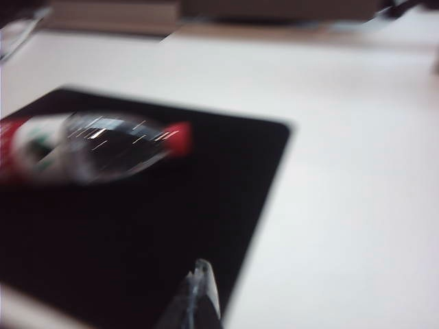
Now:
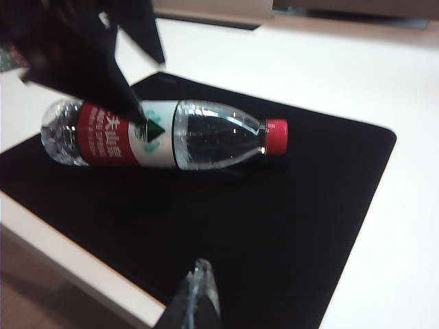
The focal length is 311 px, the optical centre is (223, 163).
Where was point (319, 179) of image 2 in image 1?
[218, 176]
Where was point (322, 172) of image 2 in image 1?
[222, 168]
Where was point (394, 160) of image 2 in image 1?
[285, 150]
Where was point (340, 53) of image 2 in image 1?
[243, 57]
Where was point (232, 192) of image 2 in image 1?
[134, 199]
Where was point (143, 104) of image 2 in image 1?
[30, 122]
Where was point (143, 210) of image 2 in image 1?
[38, 230]
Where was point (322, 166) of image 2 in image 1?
[222, 163]
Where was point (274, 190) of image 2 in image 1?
[176, 191]
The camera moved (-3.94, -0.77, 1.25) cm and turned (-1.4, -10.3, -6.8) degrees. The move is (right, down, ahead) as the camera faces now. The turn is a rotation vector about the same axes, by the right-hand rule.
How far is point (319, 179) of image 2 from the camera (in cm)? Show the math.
In image 1: (218, 176)
Lens distortion: small
Without the rotation = (218, 176) rotated by (1.4, 10.3, 6.8) degrees = (273, 171)
Parallax in x = 273 − 319 = -46 px
Pixels from centre = 273 − 223 = 50 px
Depth = (focal length × move right − pixels from centre × move ahead) / parallax = (311 × (-3.94) − 50 × 1.25) / (-46) = (-1225.34 − 62.5) / (-46) = -1287.84 / (-46) = 28.0 cm
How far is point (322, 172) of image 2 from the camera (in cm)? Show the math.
In image 1: (222, 168)
Lens distortion: small
Without the rotation = (222, 168) rotated by (1.4, 10.3, 6.8) degrees = (278, 164)
Parallax in x = 278 − 322 = -44 px
Pixels from centre = 278 − 223 = 55 px
Depth = (focal length × move right − pixels from centre × move ahead) / parallax = (311 × (-3.94) − 55 × 1.25) / (-44) = (-1225.34 − 68.75) / (-44) = -1294.09 / (-44) = 29.4 cm
